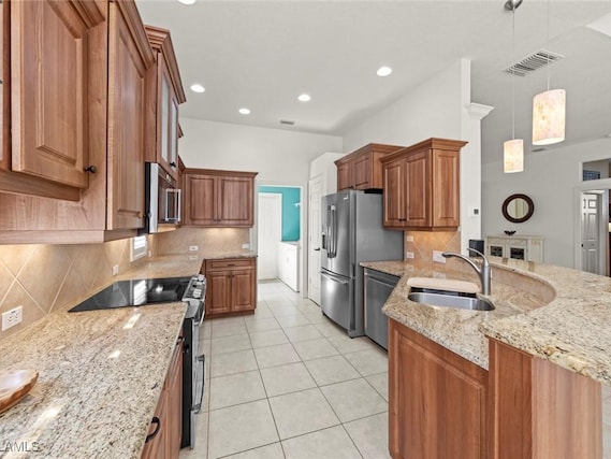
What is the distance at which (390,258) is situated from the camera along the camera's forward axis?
146 inches

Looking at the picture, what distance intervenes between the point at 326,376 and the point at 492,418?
196cm

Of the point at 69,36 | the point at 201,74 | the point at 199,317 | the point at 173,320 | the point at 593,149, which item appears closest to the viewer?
the point at 69,36

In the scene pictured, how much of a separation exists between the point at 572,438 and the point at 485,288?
111 cm

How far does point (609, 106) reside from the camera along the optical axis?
4.15 m

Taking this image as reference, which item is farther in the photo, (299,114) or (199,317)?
(299,114)

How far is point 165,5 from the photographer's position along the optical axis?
7.71 feet

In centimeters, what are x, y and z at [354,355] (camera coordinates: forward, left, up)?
(310, -55, -140)

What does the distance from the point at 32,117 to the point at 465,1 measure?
2.93m

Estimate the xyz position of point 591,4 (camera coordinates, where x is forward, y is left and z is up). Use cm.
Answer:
(223, -230, 180)

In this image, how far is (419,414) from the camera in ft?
4.55

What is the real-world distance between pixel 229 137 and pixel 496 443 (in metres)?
5.22

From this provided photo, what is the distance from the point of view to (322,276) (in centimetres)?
431

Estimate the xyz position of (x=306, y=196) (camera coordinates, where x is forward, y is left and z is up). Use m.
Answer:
(5.53, -0.02, 0.66)

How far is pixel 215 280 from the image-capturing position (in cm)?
422

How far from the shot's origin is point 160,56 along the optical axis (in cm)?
172

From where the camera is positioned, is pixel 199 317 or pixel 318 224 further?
pixel 318 224

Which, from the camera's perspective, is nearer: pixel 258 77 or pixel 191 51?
pixel 191 51

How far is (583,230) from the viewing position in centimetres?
569

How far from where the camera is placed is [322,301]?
14.0 feet

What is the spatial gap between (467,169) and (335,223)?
1711mm

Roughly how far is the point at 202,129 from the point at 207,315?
3.15m

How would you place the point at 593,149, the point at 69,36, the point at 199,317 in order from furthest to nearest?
the point at 593,149 > the point at 199,317 > the point at 69,36
